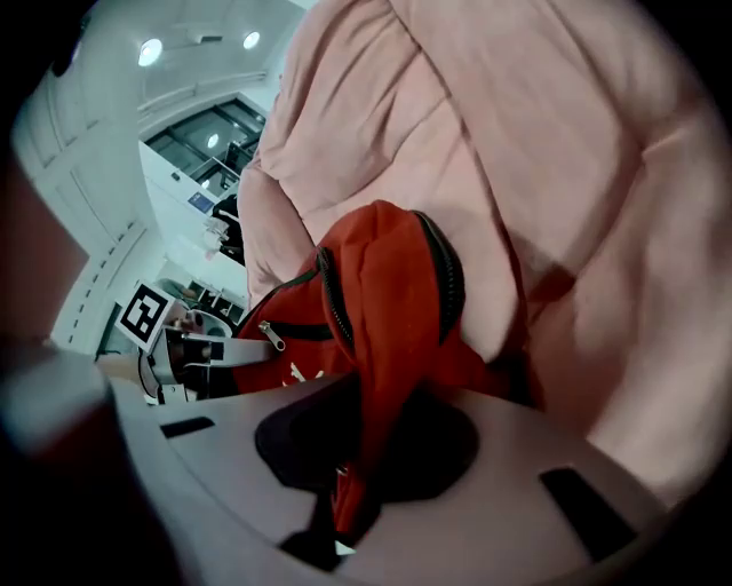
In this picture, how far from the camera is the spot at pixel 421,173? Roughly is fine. 16 cm
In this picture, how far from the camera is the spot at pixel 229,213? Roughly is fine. 221 cm
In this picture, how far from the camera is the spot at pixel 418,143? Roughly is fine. 15 cm
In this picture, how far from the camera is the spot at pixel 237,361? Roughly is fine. 16 cm
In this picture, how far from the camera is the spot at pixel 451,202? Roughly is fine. 15 cm
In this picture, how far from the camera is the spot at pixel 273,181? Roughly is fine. 31 cm
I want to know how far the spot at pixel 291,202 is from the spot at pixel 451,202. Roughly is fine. 32 cm
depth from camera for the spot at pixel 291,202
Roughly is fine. 32 cm
